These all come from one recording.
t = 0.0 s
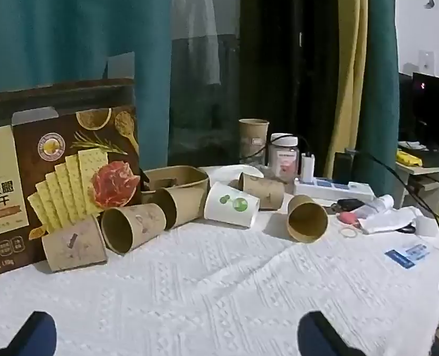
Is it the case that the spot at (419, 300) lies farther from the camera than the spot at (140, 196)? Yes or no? No
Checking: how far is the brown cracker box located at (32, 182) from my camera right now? 40.4 centimetres
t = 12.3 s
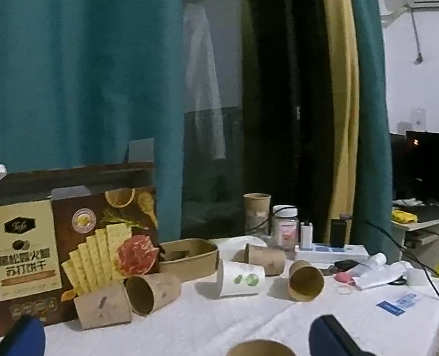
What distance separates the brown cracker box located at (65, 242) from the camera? 47.3 centimetres
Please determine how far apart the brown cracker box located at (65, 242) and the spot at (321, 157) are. 108.3 centimetres
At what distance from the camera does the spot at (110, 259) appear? 53.1 centimetres
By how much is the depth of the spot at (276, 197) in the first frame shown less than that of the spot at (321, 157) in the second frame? 67.8 centimetres
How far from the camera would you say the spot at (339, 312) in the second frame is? 52.2 centimetres
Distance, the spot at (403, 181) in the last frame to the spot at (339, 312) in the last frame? 153.8 centimetres
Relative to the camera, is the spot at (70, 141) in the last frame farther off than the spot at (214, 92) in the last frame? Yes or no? No
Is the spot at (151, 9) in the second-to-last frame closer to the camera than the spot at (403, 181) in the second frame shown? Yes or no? Yes
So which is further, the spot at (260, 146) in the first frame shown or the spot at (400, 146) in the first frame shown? The spot at (400, 146) in the first frame shown
